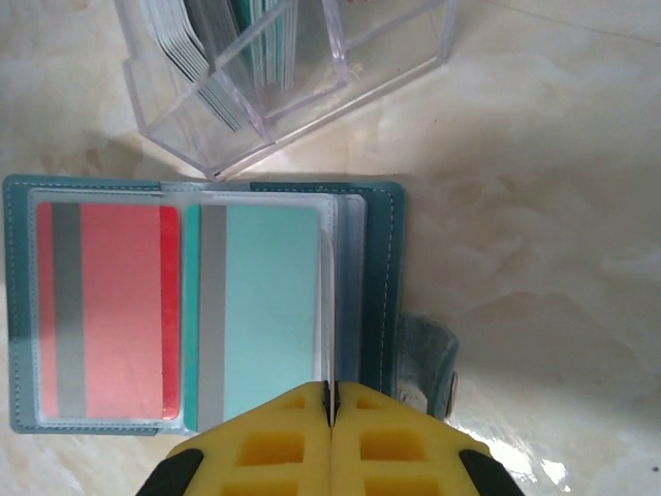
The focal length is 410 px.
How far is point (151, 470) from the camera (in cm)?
18.5
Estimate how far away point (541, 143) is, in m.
0.109
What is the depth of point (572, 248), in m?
0.107
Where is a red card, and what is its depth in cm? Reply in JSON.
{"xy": [114, 311], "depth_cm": 16.0}
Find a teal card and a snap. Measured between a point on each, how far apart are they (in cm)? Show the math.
Teal card: at (269, 311), depth ≈ 13.7 cm
Snap: at (426, 351), depth ≈ 12.4 cm
Offset across the image ≈ 5.1 cm
Depth offset = 13.7 - 12.4 = 1.3 cm
Straight-line distance = √(offset across the image² + depth offset²) = √(5.1² + 1.3²) = 5.3 cm
